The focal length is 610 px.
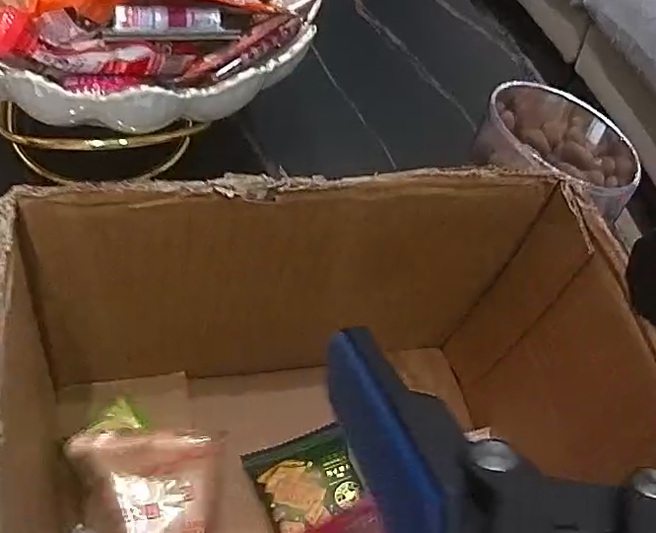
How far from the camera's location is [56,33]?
0.32 m

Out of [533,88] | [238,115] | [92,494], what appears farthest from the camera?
[238,115]

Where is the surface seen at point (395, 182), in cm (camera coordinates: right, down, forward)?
(2.6, -3.0, 22.6)

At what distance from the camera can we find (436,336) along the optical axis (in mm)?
346

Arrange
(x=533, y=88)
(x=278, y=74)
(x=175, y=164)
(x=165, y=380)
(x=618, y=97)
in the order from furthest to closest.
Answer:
(x=618, y=97) > (x=175, y=164) > (x=278, y=74) > (x=533, y=88) > (x=165, y=380)

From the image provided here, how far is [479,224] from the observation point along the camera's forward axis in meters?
0.26

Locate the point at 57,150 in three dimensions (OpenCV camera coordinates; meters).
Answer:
(-0.192, -0.082, 0.396)

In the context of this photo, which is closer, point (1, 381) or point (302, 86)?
point (1, 381)

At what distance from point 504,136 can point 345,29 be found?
362 millimetres

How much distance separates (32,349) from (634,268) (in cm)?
19.7

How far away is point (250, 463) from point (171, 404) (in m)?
0.05

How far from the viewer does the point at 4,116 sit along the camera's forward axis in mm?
371

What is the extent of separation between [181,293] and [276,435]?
106 millimetres

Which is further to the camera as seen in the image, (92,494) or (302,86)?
(302,86)

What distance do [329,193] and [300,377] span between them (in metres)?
0.14

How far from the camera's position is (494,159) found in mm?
306

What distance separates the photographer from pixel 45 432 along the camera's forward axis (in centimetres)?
22.5

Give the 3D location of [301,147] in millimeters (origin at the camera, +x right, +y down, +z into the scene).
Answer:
(-19, -91, 464)

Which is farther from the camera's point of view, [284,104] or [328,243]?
[284,104]

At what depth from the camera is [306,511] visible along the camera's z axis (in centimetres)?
27.7

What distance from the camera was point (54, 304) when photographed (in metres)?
0.23

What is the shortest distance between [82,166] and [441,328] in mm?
263

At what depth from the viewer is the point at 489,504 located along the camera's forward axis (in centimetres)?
7.9
